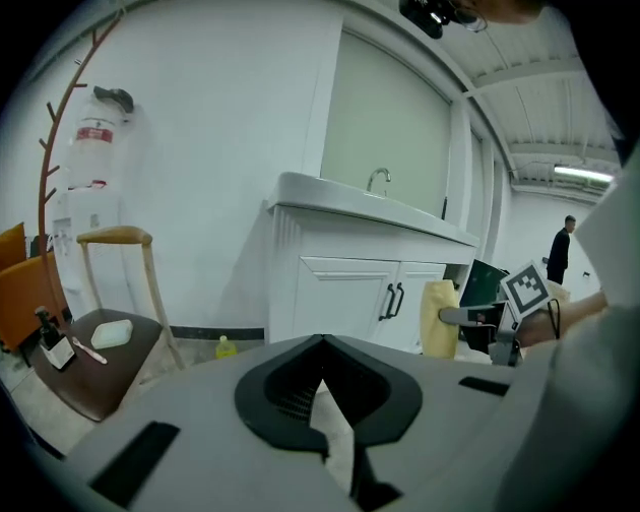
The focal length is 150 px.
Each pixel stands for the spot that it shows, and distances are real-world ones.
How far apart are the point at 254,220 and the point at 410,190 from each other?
3.930ft

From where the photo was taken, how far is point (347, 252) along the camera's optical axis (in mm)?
336

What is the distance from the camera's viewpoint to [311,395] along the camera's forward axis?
0.272ft

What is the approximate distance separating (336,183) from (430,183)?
4.808 ft

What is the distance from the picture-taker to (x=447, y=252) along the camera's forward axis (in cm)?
49.8

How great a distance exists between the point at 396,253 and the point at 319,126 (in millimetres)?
770

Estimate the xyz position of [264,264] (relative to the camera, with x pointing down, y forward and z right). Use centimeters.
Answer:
(4.4, 75.8, -28.3)

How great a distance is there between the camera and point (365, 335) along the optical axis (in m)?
0.441

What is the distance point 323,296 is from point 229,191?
645 mm

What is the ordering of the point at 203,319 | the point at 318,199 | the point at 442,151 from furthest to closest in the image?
1. the point at 442,151
2. the point at 203,319
3. the point at 318,199

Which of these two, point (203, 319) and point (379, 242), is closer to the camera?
point (379, 242)

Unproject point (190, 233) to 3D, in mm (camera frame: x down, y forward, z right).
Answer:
(-111, 602, -617)

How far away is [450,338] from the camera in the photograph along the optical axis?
0.699ft

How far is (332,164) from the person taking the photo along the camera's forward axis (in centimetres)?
86.4

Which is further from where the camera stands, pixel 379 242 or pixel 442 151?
pixel 442 151

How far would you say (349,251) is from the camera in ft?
1.104

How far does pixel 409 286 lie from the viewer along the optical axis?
1.504 feet

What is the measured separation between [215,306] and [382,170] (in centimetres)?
112.5

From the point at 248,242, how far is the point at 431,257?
775 millimetres

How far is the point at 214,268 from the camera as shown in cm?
67.7

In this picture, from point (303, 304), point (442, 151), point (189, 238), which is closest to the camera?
point (303, 304)

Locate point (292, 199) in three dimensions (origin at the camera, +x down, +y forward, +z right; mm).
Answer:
(-87, 228, -43)

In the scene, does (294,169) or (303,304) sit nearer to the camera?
(303,304)
